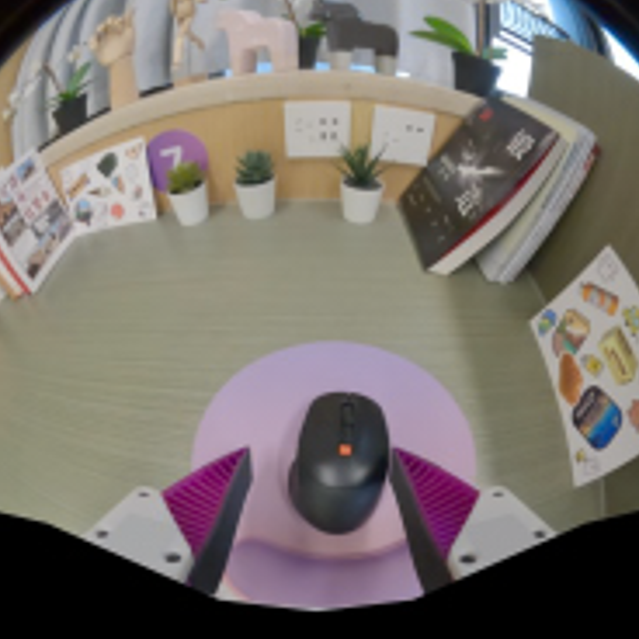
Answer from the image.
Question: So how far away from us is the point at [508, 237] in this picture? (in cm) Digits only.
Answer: 31

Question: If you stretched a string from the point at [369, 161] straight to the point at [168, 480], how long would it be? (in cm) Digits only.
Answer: 46

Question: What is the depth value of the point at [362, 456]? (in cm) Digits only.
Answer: 17

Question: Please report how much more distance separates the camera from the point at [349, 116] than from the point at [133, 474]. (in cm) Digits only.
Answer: 15

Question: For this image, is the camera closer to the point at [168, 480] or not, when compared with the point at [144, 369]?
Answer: yes

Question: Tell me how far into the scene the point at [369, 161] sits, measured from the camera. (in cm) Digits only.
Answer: 40

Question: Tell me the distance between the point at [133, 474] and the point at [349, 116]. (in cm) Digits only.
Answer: 48

